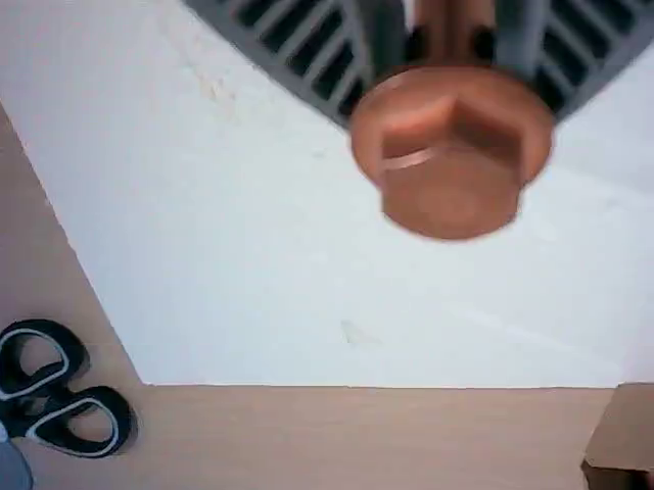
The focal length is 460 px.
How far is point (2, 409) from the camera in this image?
0.686ft

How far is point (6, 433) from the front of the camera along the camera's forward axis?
0.210 m

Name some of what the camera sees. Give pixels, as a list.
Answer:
- copper bolt (450, 153)

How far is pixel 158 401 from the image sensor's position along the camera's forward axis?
0.218 meters

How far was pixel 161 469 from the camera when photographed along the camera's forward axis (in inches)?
8.80
